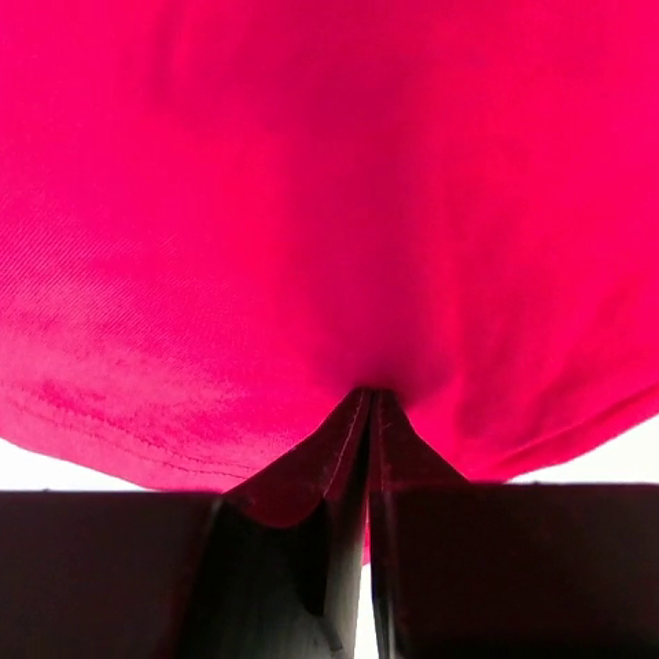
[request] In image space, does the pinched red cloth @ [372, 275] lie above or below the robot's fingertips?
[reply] above
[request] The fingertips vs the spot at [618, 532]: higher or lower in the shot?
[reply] higher
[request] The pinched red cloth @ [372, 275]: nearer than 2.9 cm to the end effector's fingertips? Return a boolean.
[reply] false
